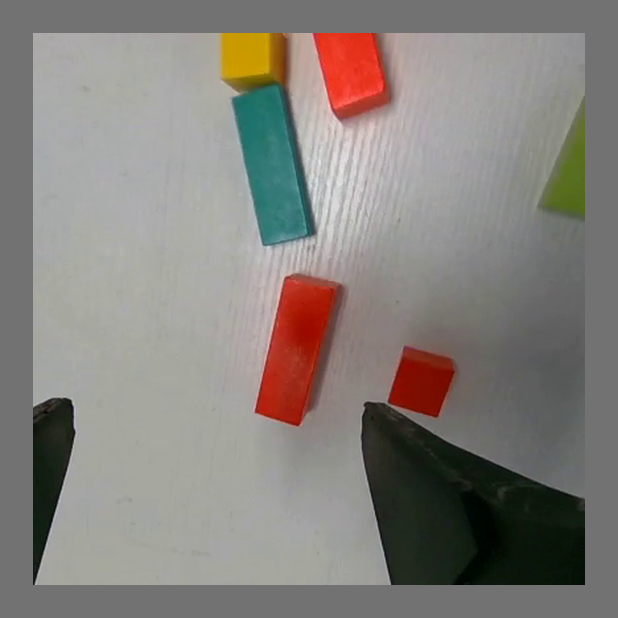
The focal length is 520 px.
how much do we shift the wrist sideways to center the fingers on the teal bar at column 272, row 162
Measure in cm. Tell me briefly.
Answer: 2.4 centimeters to the right, more or less.
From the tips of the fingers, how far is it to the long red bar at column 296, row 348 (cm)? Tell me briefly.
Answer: 12.3 centimeters from the fingertips.
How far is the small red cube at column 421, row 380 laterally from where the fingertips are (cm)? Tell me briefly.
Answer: Looks like 9.5 centimeters to the right.
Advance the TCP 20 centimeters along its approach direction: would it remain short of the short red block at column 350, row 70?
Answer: nope
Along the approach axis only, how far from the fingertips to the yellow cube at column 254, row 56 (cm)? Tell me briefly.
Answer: 17.9 centimeters ahead.
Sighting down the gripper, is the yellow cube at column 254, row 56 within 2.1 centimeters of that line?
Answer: nope
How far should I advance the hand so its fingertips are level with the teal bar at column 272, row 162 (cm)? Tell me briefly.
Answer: Still 15.8 centimeters.
